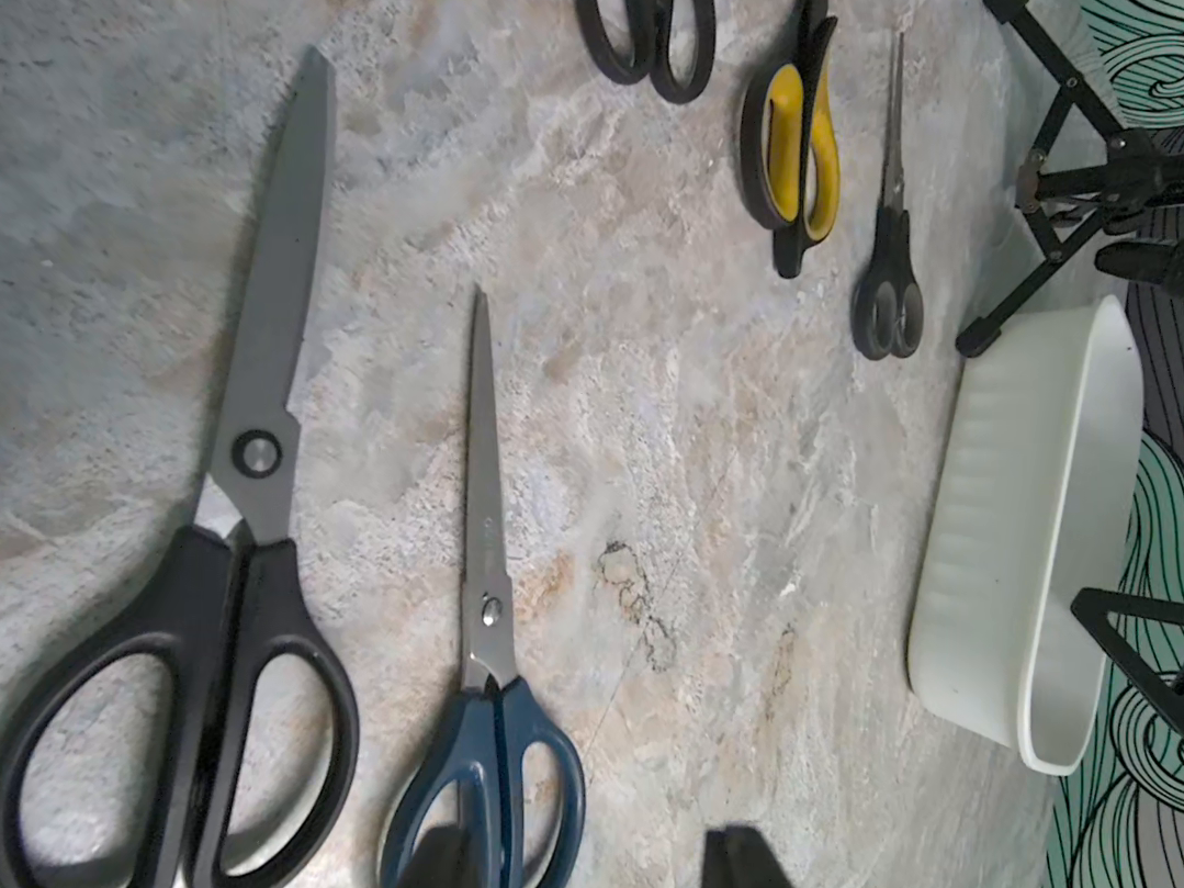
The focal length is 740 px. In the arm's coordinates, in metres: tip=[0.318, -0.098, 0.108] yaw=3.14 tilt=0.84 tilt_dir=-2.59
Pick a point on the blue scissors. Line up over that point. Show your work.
Blue scissors: pixel (492, 723)
Where the gripper would land: (299, 670)
Gap right in the image ≈ 0.054 m
Gap up in the image ≈ -0.028 m
Image right, in the arm's axes = (cos(yaw), sin(yaw)) = (cos(3.14), sin(3.14)) = (-1.000, 0.002)
Image up, in the arm's axes = (-sin(yaw), cos(yaw)) = (-0.002, -1.000)
Move = gap right × image right + gap up × image up = 0.054 × (-1.000, 0.002) + (-0.028) × (-0.002, -1.000) = (-0.054, 0.028) m
New position = tip + move = (0.318, -0.098) + (-0.054, 0.028) = (0.264, -0.070) m
Length of the move = √((-0.054)² + 0.028²) = 0.061 m
Lined up before moving (within 0.02 m)? 0.061 ≥ 0.02, so no
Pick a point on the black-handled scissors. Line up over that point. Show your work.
Black-handled scissors: pixel (214, 618)
Where the gripper would land: (299, 670)
Gap right in the image ≈ -0.017 m
Gap up in the image ≈ 0.014 m
Image right, in the arm's axes = (cos(yaw), sin(yaw)) = (cos(3.14), sin(3.14)) = (-1.000, 0.002)
Image up, in the arm's axes = (-sin(yaw), cos(yaw)) = (-0.002, -1.000)
Move = gap right × image right + gap up × image up = -0.017 × (-1.000, 0.002) + 0.014 × (-0.002, -1.000) = (0.017, -0.014) m
New position = tip + move = (0.318, -0.098) + (0.017, -0.014) = (0.335, -0.112) m
Length of the move = √(0.017² + (-0.014)²) = 0.022 m
Lined up before moving (within 0.02 m)? 0.022 ≥ 0.02, so no
